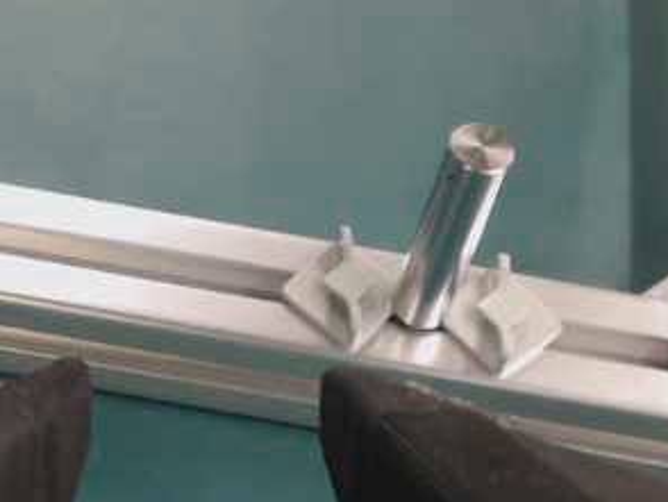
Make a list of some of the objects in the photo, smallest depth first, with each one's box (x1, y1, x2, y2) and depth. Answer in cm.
- silver metal rod: [393, 125, 516, 329], 27.1 cm
- gray plastic clip: [443, 254, 563, 377], 30.1 cm
- gray plastic clip: [282, 225, 395, 350], 30.3 cm

